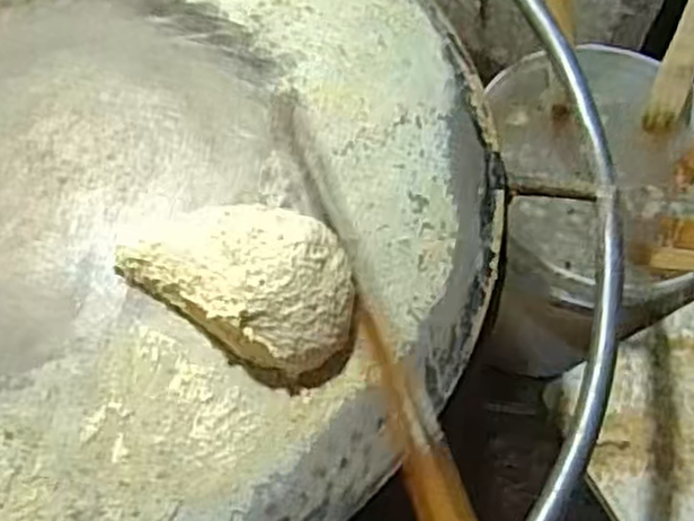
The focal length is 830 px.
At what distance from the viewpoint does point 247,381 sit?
53.0cm

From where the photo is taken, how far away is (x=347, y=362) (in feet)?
1.77

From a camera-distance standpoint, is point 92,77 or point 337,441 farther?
point 92,77

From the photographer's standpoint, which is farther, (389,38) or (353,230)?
(389,38)

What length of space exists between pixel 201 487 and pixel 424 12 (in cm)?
41.2

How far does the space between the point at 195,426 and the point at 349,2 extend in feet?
1.20

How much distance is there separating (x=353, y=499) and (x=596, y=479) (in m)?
0.29

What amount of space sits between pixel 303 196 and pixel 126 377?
17.4 cm

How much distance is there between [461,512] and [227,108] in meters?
0.34

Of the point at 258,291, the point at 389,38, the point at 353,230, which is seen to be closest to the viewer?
the point at 258,291

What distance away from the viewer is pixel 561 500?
1.742ft

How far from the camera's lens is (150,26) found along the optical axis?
656 millimetres

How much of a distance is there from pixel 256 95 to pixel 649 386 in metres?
0.43

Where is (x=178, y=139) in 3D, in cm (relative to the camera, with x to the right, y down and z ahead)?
(-12.5, -9.0, 61.0)

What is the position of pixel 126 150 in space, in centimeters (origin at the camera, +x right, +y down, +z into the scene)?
(-16.2, -8.1, 60.4)

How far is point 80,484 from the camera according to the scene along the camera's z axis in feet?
1.64

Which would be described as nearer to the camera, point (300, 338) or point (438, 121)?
point (300, 338)

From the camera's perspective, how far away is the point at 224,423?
1.701 feet

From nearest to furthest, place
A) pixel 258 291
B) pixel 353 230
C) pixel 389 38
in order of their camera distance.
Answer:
pixel 258 291, pixel 353 230, pixel 389 38

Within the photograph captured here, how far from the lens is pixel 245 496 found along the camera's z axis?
0.50 meters

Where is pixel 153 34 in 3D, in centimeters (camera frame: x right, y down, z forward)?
(-15.3, -17.9, 65.3)

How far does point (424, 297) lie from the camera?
56.2 centimetres

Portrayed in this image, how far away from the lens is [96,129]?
0.61 meters
